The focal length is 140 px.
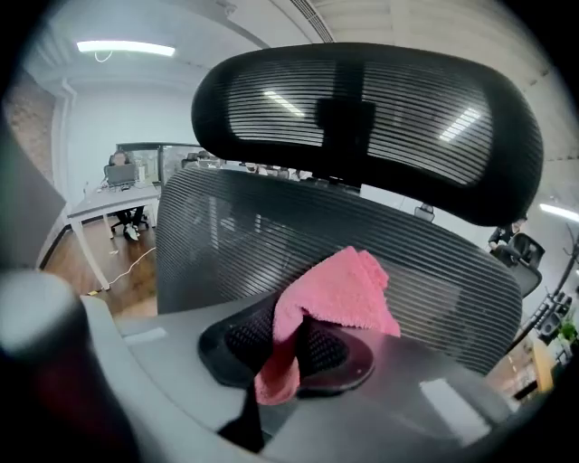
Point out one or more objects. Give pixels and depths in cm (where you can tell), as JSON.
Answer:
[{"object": "cloth", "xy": [336, 292], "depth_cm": 9.0}, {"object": "headrest", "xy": [362, 118]}]

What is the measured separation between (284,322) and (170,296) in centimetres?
20.7

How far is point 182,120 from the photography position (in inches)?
75.00

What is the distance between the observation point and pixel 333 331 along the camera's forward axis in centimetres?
6.7

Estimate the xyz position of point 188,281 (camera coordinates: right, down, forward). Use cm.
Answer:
(-13.6, 7.2, 15.0)

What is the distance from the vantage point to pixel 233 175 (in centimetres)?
14.6

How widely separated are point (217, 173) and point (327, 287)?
0.573ft

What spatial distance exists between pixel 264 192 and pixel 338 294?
11.1 centimetres

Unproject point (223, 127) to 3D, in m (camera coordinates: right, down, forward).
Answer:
(-0.084, -0.126, 0.137)

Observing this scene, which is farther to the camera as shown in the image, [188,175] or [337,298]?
[188,175]

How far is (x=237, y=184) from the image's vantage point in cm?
14.2

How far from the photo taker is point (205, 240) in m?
0.15

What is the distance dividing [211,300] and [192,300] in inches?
1.57

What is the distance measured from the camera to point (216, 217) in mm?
146

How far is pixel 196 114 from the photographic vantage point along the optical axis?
11.8cm

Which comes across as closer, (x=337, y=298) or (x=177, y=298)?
(x=337, y=298)

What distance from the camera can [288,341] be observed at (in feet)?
0.28

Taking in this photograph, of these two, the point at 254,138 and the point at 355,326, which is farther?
the point at 254,138
